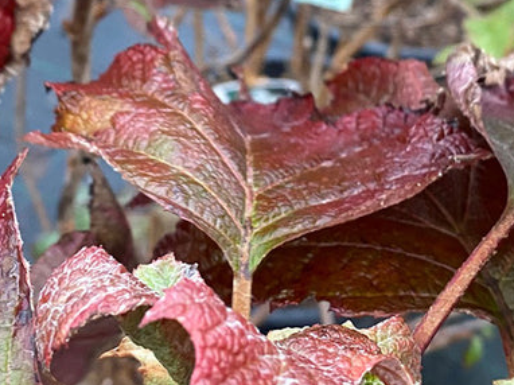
The distance between the lens and the large red leaf near (437, 251) is 0.355 m.
